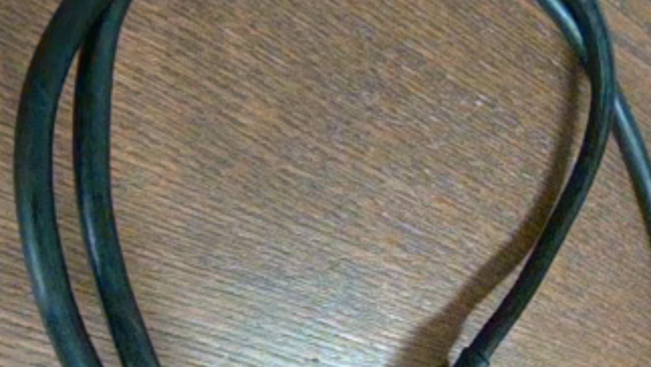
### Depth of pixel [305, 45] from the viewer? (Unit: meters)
I'd estimate 0.145 meters.

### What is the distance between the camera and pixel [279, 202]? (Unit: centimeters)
About 14.8 centimeters.

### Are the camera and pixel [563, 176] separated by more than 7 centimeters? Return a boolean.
True

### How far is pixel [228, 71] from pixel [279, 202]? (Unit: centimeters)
It's about 3.1 centimeters.

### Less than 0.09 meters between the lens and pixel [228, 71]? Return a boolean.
False

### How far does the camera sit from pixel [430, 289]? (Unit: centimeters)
The depth is 16.6 centimeters.

